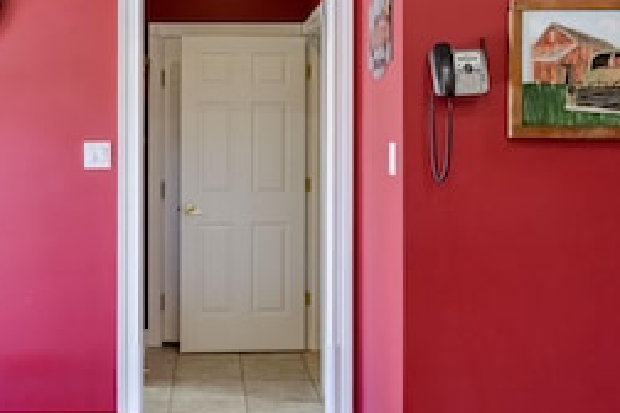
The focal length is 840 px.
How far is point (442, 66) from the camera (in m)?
2.455
